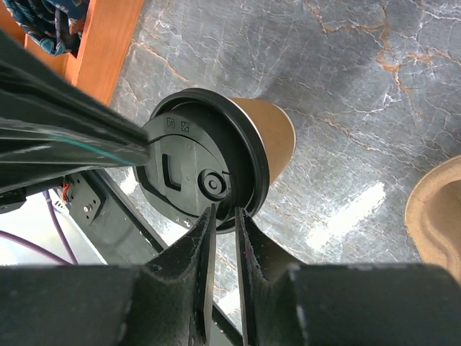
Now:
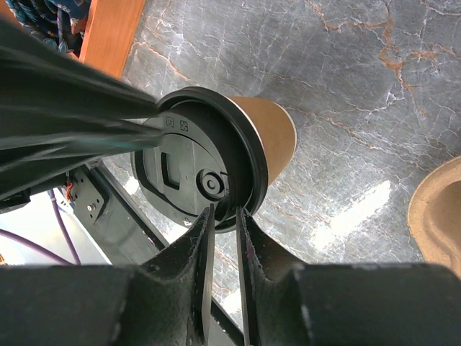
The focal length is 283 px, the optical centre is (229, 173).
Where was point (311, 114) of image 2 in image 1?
[309, 115]
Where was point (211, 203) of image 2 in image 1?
[212, 203]
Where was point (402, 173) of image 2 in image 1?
[398, 173]
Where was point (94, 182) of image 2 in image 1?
[90, 182]
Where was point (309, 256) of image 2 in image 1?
[307, 256]
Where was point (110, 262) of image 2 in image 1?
[106, 263]
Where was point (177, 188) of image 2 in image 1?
[179, 189]
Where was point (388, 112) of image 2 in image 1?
[385, 114]
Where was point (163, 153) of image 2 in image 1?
[164, 155]
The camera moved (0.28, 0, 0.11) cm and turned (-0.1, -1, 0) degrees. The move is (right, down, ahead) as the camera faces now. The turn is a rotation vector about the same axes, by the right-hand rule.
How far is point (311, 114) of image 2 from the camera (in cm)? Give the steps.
Match in image 1: (309, 115)
Lens distortion: small
Corrected for the turn = (309, 115) rotated by (0.1, 1, 0) degrees = (314, 114)
Shift in x = 314 - 311 = 3 px, too small to triangulate
Depth ≈ 21.5 cm
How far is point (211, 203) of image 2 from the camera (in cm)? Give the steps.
Match in image 1: (212, 203)
Lens distortion: small
Corrected for the turn = (212, 203) rotated by (0.1, 1, 0) degrees = (217, 202)
Shift in x = 217 - 211 = 6 px, too small to triangulate
Depth ≈ 15.1 cm
